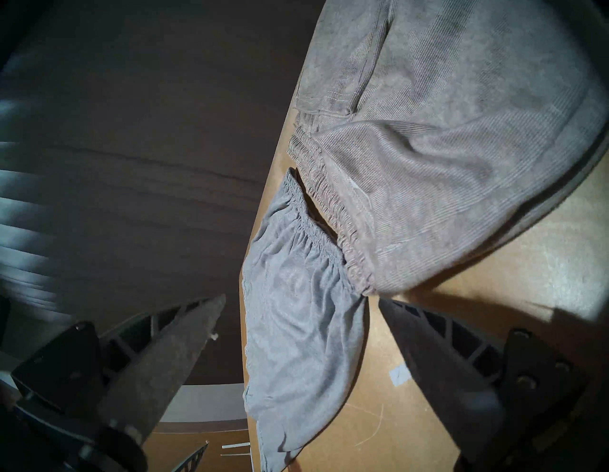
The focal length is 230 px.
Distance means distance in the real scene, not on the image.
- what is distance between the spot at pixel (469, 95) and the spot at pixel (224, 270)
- 155.3 cm
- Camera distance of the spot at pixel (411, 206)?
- 12.6 cm
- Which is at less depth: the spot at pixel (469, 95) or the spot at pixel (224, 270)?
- the spot at pixel (469, 95)
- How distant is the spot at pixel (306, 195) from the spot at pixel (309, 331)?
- 17.7 cm
